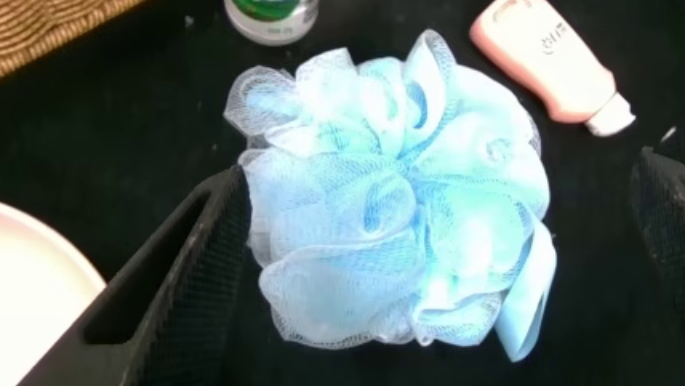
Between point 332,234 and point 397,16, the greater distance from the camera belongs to point 397,16.
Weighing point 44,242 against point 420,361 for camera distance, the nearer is point 44,242.
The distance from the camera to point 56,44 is 277mm.
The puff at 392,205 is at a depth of 187mm.
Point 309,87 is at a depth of 205mm.
